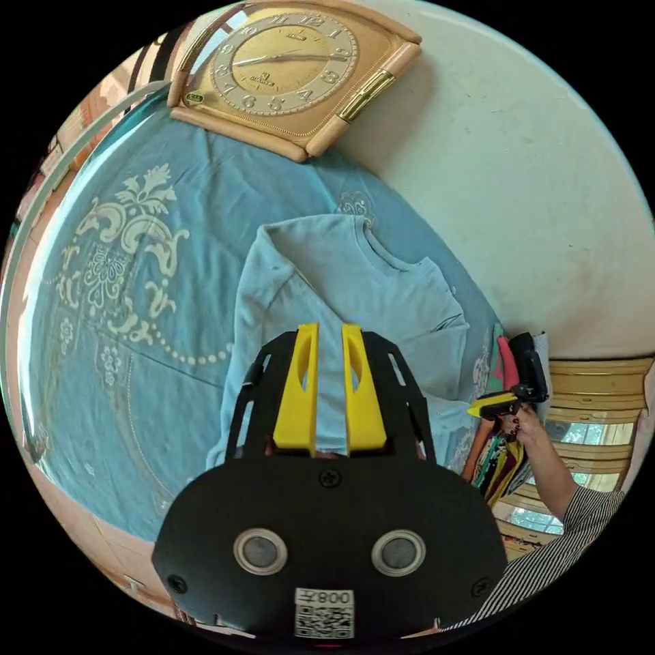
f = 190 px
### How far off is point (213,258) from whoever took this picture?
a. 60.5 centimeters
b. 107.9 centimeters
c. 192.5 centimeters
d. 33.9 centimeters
d. 33.9 centimeters

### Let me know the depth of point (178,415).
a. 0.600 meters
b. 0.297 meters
b. 0.297 meters

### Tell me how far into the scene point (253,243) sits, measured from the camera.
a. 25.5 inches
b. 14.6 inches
b. 14.6 inches

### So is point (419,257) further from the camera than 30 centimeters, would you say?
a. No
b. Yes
b. Yes

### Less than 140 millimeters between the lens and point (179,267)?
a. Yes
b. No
b. No

